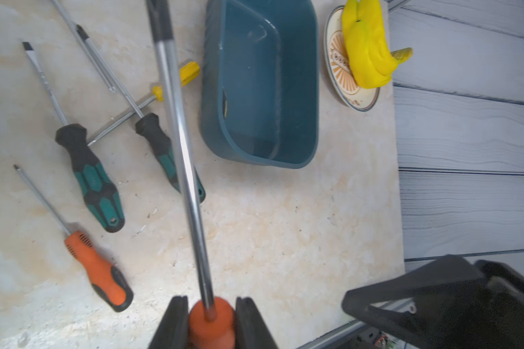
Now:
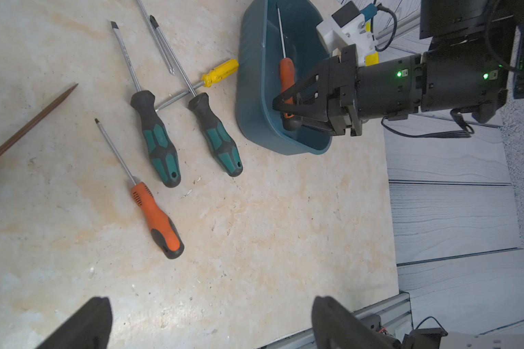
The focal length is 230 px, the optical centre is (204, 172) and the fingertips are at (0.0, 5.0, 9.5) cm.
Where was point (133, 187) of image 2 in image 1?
[67, 238]
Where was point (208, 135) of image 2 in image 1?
[161, 162]
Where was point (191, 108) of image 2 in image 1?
[138, 131]
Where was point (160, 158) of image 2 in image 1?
[93, 204]
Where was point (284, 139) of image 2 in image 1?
[254, 160]
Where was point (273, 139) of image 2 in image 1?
[242, 159]
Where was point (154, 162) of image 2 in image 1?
[89, 207]
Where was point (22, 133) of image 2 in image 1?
out of view
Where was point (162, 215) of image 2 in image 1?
[104, 266]
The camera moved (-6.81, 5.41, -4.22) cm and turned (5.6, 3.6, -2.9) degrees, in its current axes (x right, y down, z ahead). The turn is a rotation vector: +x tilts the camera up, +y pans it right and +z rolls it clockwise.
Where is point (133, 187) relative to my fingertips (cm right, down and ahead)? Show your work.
Match in image 1: (67, 238)
Lens distortion: small
Without the rotation = (67, 238) rotated by (-5.6, -3.6, 2.9) degrees = (38, 258)
Parallax in x = 38 - 133 = -95 px
Pixels from centre = 38 - 204 = -166 px
Depth = (focal length * move right - pixels from centre * move ahead) / parallax = (230 * (-6.81) - (-166) * (-4.22)) / (-95) = (-1566.3 - 700.52) / (-95) = -2266.82 / (-95) = 23.9 cm
Right of the camera = (x - centre x) * depth / focal length = (133 - 204) * 23.9 / 230 = -7.4 cm
Down from the camera = (y - centre y) * depth / focal length = (187 - 172) * 23.9 / 230 = 1.6 cm
From the fingertips = (right, down, depth) - fingertips = (-7.4, 1.6, 23.9) - (0.0, 5.0, 9.5) = (-7.4, -3.4, 14.4) cm
Would the fingertips close on that exact spot? no
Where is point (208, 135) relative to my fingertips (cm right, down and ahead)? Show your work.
Match in image 1: (161, 162)
Lens distortion: small
Without the rotation = (161, 162) rotated by (-5.6, -3.6, 2.9) degrees = (146, 182)
Parallax in x = 146 - 208 = -62 px
Pixels from centre = 146 - 204 = -58 px
Depth = (focal length * move right - pixels from centre * move ahead) / parallax = (230 * (-6.81) - (-58) * (-4.22)) / (-62) = (-1566.3 - 244.76) / (-62) = -1811.06 / (-62) = 29.2 cm
Right of the camera ≈ 0.6 cm
Down from the camera ≈ -4.3 cm
From the fingertips = (right, down, depth) - fingertips = (0.6, -4.3, 29.2) - (0.0, 5.0, 9.5) = (0.6, -9.3, 19.7) cm
Would the fingertips close on that exact spot? no
